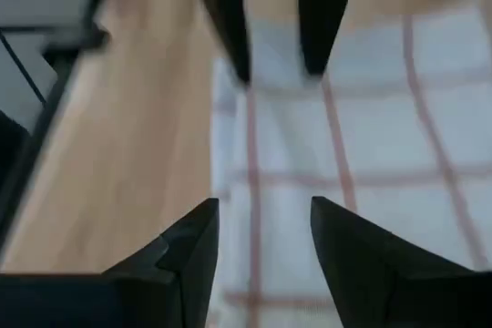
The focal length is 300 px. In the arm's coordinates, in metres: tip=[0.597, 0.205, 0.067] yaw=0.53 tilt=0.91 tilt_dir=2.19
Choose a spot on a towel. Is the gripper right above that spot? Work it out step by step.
Towel: pixel (357, 137)
Spot straight below the gripper: (269, 260)
Offset right in the image ≈ 0.064 m
Offset up in the image ≈ 0.080 m
Image right, in the arm's axes = (cos(yaw), sin(yaw)) = (cos(0.53), sin(0.53)) = (0.863, 0.506)
Image up, in the arm's axes = (-sin(yaw), cos(yaw)) = (-0.506, 0.863)
Move = offset right × image right + offset up × image up = 0.064 × (0.863, 0.506) + 0.080 × (-0.506, 0.863) = (0.015, 0.101) m
New position = tip + move = (0.597, 0.205) + (0.015, 0.101) = (0.612, 0.306) m
Distance to move = √(0.015² + 0.101²) = 0.102 m
Lined up (within 0.02 m)? 0.102 ≥ 0.02, so no
